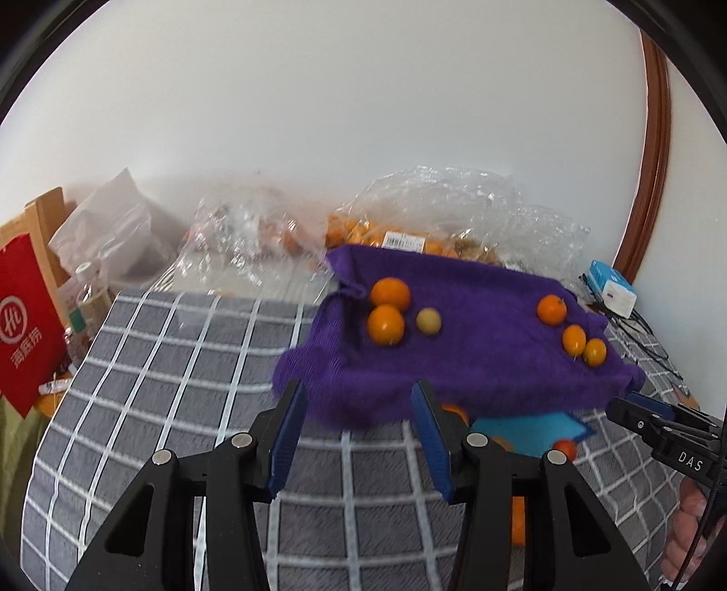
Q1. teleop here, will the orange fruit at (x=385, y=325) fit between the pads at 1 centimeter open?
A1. nope

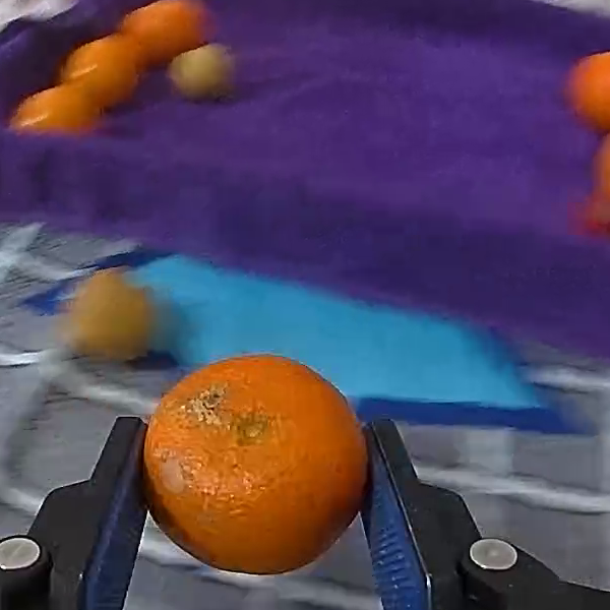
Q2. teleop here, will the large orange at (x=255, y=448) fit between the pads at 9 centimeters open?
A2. yep

